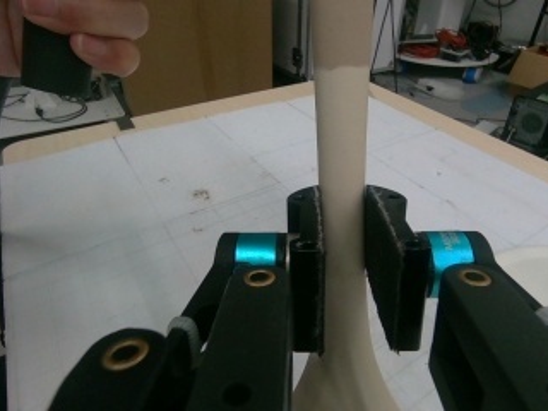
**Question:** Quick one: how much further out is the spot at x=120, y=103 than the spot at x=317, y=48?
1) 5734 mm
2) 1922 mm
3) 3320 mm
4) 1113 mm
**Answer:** 2)

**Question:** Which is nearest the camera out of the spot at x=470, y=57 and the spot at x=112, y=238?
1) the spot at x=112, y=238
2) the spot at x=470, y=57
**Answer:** 1)

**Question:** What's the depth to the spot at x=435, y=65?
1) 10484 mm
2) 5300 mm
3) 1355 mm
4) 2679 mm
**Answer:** 4)

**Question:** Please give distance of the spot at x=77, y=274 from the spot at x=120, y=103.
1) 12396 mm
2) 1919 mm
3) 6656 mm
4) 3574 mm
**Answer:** 2)

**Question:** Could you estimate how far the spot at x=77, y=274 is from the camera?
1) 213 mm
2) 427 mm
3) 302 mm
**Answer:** 3)

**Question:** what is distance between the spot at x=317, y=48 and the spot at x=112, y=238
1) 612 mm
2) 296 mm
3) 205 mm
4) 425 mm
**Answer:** 2)

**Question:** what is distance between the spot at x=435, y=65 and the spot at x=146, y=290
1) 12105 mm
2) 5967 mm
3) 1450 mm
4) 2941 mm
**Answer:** 4)

